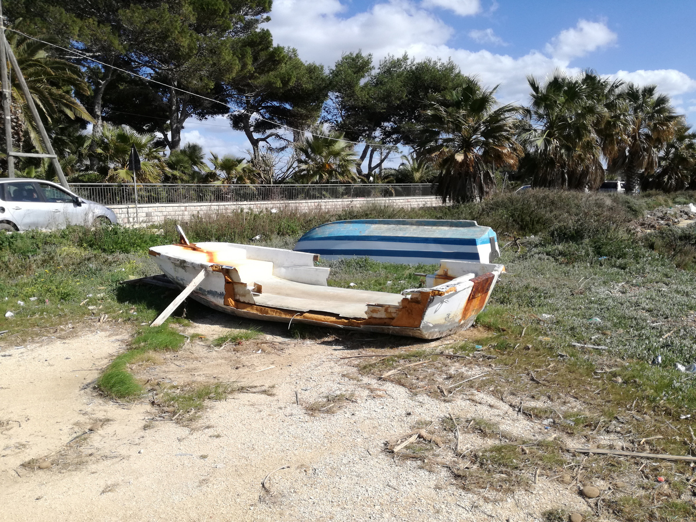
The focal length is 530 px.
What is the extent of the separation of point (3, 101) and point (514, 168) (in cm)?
1512

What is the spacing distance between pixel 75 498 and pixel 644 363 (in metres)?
4.56

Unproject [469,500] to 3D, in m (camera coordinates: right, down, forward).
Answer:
(0.65, 1.30, 2.87)

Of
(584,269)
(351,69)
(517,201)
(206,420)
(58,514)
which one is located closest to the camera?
(58,514)

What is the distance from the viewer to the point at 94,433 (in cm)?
374

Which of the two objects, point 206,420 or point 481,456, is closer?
point 481,456

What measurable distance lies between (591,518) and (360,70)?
116ft

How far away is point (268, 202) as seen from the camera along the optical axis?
19375 millimetres

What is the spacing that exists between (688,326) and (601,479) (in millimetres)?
3543

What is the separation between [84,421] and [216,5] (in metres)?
22.9

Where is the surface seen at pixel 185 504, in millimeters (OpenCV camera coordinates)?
(-875, 1310, 2859)

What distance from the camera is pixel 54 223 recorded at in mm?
10992

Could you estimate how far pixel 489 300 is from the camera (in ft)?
23.3

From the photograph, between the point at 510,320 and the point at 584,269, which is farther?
the point at 584,269

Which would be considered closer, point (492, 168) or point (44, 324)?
point (44, 324)

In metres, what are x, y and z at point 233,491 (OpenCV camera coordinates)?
(-0.65, 1.29, 2.99)

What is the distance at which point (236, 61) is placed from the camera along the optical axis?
23531 mm

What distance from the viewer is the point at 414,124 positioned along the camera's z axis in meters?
35.3

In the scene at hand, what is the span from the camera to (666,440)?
347 centimetres

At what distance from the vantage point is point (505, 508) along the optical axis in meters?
2.80

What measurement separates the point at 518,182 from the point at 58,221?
25.8m

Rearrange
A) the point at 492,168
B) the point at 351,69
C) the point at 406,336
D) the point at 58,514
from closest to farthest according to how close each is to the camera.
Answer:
the point at 58,514 < the point at 406,336 < the point at 492,168 < the point at 351,69

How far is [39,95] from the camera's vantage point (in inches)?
724
